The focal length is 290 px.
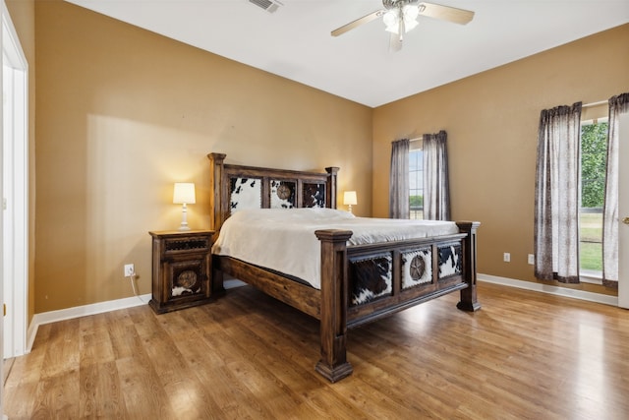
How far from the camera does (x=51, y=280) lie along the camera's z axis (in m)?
2.62

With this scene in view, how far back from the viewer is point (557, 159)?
335 cm

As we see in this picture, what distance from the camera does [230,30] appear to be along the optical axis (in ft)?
10.3

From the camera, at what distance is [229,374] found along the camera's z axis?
5.89ft

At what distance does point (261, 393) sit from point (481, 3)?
359 cm

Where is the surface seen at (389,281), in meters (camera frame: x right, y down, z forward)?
(0.55, 0.53, 2.15)

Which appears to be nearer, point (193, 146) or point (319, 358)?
point (319, 358)

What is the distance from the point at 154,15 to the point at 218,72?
2.83 ft

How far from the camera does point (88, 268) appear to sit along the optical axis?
2801 mm

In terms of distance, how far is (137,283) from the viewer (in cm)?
307

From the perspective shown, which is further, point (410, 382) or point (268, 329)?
point (268, 329)

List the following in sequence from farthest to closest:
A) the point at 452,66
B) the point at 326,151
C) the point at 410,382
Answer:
1. the point at 326,151
2. the point at 452,66
3. the point at 410,382

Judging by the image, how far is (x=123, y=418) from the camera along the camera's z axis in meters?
1.42

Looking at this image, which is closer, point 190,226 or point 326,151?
point 190,226

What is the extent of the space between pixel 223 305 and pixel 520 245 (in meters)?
3.66

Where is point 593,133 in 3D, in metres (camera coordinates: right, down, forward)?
(3.15, -0.87, 3.31)

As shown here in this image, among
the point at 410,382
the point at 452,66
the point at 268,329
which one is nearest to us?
the point at 410,382

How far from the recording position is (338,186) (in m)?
5.05

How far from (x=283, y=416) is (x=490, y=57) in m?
4.36

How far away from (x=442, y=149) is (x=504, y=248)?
5.32 ft

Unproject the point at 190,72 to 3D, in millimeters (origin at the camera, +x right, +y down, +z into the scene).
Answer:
(-1457, -1612, 3432)

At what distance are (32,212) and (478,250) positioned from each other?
492cm

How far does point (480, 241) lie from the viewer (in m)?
4.07
